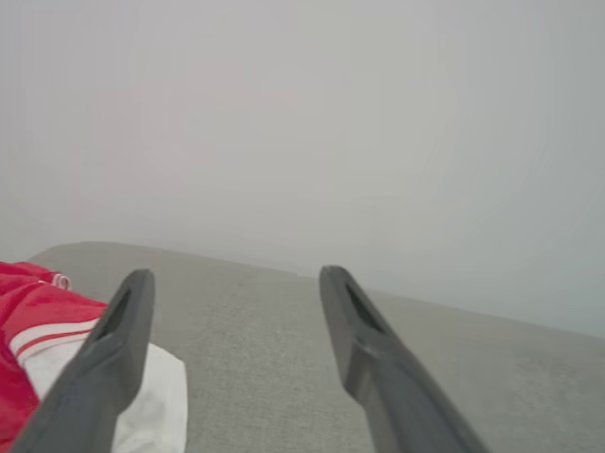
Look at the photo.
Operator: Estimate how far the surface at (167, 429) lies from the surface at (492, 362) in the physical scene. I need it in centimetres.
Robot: approx 28.6 centimetres
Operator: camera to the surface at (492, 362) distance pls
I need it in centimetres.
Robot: Around 39.6 centimetres.
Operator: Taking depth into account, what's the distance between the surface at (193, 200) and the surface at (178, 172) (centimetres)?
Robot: About 4.8 centimetres, straight-line.
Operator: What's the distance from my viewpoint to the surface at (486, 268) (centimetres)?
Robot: Roughly 68.5 centimetres from the viewpoint.
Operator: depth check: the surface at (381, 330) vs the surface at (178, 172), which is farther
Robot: The surface at (178, 172) is further away.
